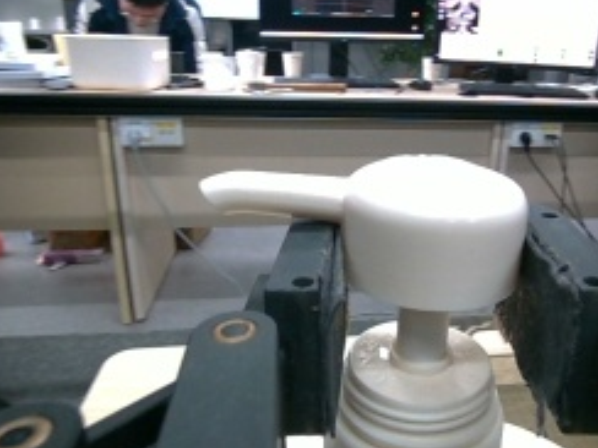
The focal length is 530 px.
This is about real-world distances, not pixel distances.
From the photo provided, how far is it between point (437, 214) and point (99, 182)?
179.0cm

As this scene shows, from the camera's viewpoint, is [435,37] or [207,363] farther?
[435,37]

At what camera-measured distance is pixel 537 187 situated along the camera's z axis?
67.71 inches

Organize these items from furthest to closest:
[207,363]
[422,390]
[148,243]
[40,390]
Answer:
[148,243], [40,390], [422,390], [207,363]

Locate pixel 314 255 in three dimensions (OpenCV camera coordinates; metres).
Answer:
(0.003, 0.005, 0.085)

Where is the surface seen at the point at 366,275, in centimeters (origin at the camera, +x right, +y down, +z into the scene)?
(1.1, 0.8, 8.7)

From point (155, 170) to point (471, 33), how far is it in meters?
1.202

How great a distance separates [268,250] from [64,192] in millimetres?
945

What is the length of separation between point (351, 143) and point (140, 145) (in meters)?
0.640

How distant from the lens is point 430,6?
1.942 meters

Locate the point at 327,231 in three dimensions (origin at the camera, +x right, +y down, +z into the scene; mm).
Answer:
(5, 1, 93)

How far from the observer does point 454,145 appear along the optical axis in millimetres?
1692

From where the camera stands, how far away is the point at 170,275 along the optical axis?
224.2cm

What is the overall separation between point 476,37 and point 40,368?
5.874 ft

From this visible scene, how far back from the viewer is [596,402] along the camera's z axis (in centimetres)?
7.3

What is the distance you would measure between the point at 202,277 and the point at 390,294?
7.161 ft

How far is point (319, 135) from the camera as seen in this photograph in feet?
5.533

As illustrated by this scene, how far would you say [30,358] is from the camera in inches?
68.49

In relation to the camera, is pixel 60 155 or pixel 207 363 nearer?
pixel 207 363

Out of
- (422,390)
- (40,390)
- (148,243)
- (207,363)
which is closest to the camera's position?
(207,363)

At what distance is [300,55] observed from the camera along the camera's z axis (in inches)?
84.38

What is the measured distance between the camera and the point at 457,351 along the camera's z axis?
98mm

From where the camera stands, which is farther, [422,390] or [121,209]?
[121,209]
